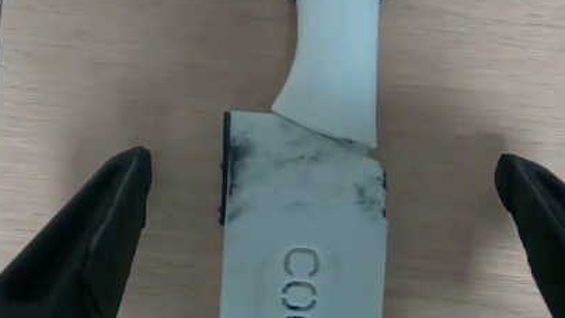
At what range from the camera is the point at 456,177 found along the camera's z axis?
144 millimetres

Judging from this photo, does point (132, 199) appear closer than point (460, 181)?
Yes

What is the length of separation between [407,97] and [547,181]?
5.3 centimetres

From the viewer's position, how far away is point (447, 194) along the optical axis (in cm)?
14.3

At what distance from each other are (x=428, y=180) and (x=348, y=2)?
0.059 m

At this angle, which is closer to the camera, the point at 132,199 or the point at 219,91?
the point at 132,199

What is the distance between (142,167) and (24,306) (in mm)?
49

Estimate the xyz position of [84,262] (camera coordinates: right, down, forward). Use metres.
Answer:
(-0.036, 0.019, 0.084)

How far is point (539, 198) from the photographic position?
0.335 feet

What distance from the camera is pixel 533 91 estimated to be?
0.150m

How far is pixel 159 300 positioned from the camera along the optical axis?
0.436 feet

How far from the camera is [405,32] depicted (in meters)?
0.149

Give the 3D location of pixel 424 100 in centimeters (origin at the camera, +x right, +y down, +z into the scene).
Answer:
(4.5, -1.9, 14.7)

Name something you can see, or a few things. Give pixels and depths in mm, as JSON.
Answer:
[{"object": "blade", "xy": [303, 278], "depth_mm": 117}]

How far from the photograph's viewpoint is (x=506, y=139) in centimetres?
14.7

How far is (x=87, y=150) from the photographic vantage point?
138mm

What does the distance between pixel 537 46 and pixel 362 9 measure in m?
0.066
